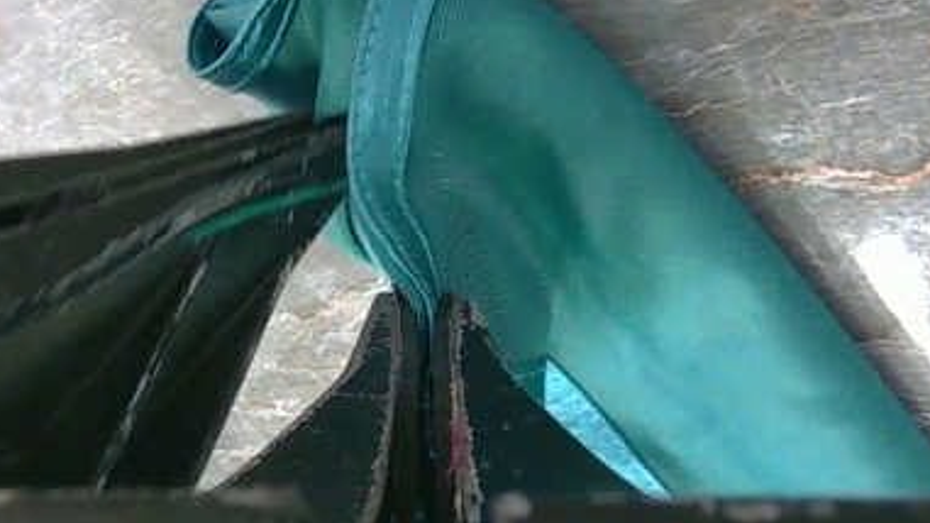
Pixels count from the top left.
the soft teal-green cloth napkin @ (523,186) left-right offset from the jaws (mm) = right by 15
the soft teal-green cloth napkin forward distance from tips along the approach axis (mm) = 21
